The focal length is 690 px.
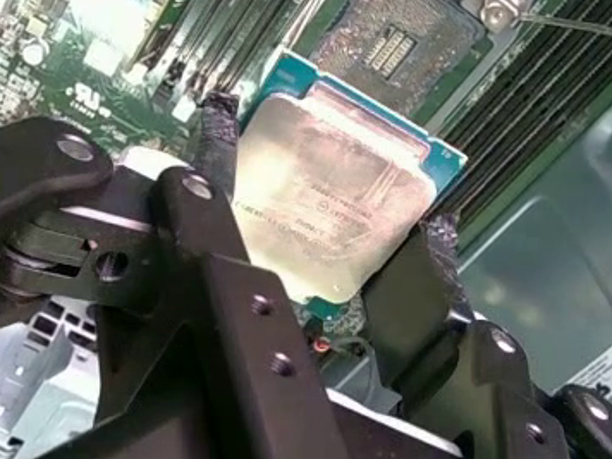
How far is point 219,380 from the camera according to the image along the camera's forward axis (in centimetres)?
7.5

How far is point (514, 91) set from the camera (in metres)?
0.287

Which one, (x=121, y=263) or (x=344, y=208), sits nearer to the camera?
(x=121, y=263)

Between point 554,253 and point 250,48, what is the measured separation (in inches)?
5.77

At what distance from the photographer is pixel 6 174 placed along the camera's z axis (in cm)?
8.8

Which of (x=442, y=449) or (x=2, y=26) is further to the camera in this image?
(x=2, y=26)

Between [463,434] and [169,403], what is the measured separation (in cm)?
4.7

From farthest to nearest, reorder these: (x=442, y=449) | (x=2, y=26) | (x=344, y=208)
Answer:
(x=2, y=26)
(x=344, y=208)
(x=442, y=449)

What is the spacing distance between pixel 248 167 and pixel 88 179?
46 mm

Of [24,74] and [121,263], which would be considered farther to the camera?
[24,74]

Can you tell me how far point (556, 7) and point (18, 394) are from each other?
0.279 meters

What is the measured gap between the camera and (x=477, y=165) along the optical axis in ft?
1.001

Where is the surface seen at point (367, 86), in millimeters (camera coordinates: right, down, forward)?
(25, -58, 283)

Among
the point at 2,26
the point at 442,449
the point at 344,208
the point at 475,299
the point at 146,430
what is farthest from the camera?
the point at 475,299

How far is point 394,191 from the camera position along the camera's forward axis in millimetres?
145

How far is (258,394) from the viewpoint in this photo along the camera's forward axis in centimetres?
7.1

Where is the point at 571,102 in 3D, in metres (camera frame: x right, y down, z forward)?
(0.109, -0.052, 0.289)

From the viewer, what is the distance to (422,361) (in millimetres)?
131

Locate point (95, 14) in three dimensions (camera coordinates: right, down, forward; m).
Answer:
(-0.084, -0.085, 0.268)

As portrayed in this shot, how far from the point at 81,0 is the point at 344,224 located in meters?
0.176

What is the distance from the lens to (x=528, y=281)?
0.284m

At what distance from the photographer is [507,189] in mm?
312
